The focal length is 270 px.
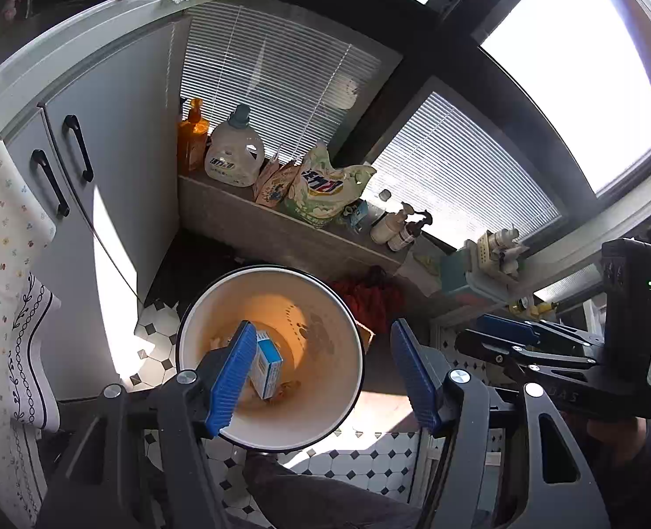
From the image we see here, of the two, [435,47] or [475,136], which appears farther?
[475,136]

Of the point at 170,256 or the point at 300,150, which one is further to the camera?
the point at 170,256

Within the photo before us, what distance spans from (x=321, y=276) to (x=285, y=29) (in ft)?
2.888

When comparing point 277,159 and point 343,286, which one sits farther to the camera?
point 343,286

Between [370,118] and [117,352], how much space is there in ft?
3.132

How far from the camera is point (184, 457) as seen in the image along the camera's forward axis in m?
0.047

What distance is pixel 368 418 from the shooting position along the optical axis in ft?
3.375

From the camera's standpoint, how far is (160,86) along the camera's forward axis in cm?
34.3

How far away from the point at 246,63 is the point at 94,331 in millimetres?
717

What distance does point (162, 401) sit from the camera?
64 millimetres

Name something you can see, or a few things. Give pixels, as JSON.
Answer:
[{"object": "blue medicine box", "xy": [267, 366]}]

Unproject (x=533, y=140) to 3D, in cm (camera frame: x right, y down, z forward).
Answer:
(56.1, -32.7, 50.7)

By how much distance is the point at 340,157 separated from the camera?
73.1 cm

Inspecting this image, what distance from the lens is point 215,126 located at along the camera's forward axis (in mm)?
671

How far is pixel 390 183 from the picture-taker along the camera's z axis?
2.559 ft

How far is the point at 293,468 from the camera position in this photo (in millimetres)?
813

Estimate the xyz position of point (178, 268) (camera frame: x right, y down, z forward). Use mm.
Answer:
(-566, 20, 937)

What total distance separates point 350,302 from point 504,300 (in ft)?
1.982
